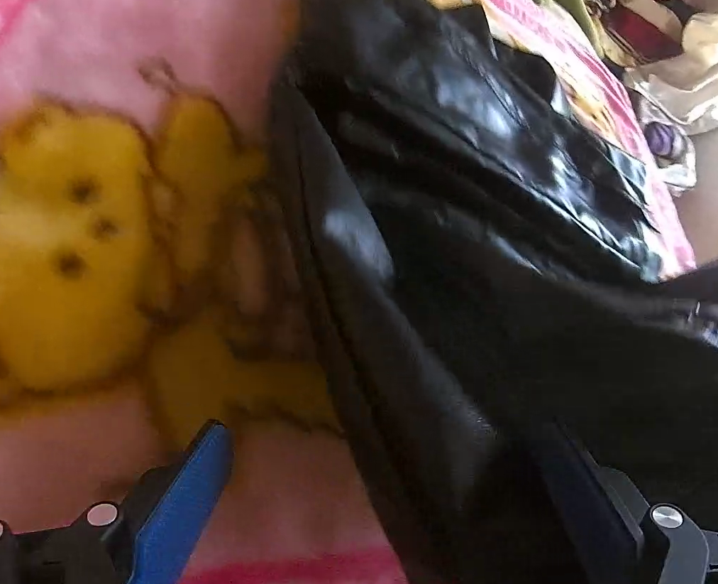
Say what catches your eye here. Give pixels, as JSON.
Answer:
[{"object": "black leather-look garment", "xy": [497, 258]}]

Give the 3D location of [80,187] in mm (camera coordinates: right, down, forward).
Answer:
(-119, -46, 156)

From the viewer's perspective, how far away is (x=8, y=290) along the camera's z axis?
123 millimetres

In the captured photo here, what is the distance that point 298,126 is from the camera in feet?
0.57

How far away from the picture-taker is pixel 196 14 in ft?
0.71

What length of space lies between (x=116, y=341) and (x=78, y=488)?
5.5 centimetres

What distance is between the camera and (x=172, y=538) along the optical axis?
0.07m

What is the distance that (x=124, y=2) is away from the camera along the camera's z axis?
19.1 cm

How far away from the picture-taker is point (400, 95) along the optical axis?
0.23 m

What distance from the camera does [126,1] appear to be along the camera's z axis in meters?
0.19

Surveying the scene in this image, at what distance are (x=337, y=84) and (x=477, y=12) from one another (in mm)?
269

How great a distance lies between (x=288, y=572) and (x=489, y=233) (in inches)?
9.01

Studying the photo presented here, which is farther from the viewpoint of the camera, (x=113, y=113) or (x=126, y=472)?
(x=113, y=113)

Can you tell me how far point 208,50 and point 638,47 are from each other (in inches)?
78.04

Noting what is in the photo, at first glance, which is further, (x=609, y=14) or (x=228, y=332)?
(x=609, y=14)

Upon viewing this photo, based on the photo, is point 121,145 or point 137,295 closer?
point 137,295

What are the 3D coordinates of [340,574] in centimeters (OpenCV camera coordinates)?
(-0.9, 11.5, 15.2)

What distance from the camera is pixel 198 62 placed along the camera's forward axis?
207 millimetres
